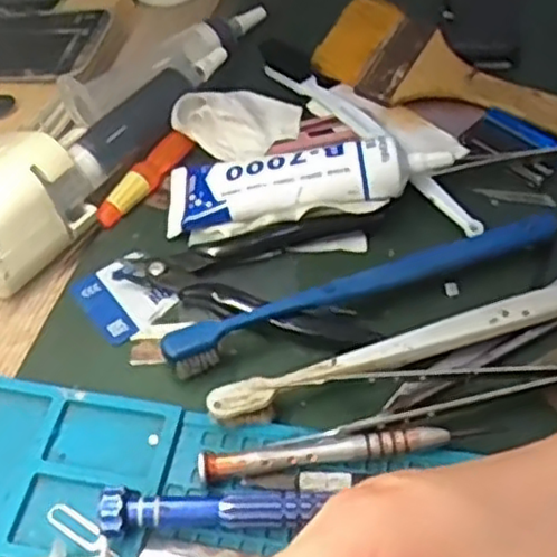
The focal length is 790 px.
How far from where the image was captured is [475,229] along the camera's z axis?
1.193ft

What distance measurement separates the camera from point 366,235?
0.37m

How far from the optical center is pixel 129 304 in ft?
1.15

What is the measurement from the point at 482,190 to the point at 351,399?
13.5 cm

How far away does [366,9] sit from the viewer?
444 millimetres

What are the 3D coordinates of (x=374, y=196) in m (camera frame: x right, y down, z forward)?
(0.044, -0.038, 0.363)

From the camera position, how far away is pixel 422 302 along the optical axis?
0.35 m

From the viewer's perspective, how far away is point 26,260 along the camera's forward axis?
13.57 inches

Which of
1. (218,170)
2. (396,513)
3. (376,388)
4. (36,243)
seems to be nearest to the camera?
(396,513)

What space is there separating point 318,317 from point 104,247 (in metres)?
0.11

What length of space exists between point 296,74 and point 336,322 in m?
0.17

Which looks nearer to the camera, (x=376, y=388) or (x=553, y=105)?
(x=376, y=388)

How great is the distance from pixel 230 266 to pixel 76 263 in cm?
7.3

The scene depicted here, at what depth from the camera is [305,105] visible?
0.43 m

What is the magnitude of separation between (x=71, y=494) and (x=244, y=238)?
0.445 feet

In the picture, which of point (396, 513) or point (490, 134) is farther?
point (490, 134)

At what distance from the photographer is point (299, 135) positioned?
40.8 centimetres

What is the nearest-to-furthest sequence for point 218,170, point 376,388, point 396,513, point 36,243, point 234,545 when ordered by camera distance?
1. point 396,513
2. point 234,545
3. point 376,388
4. point 36,243
5. point 218,170

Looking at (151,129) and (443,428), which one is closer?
(443,428)

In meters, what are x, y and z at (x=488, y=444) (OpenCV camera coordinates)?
(0.078, 0.062, 0.295)

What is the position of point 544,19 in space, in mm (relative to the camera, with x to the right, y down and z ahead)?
(182, -178, 541)

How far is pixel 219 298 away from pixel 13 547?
12.7 centimetres

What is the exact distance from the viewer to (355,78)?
43.1cm
